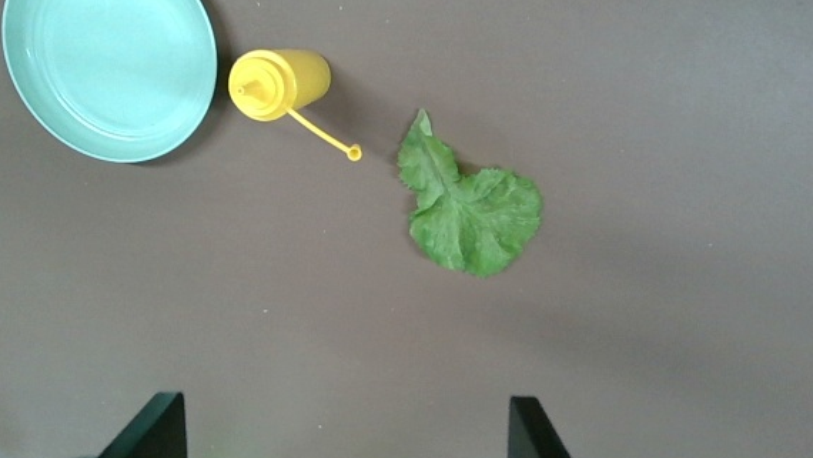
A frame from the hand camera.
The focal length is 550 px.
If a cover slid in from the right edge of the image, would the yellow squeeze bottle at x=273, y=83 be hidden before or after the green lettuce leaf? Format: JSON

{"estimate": "after"}

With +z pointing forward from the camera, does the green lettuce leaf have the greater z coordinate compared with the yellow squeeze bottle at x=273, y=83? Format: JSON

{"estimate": "yes"}

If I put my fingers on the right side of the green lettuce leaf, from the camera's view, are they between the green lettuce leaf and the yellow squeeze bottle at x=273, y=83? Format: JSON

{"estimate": "no"}

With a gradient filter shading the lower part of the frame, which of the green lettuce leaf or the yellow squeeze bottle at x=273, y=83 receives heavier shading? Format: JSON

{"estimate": "the green lettuce leaf"}

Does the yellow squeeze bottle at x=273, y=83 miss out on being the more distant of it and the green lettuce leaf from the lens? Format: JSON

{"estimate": "yes"}

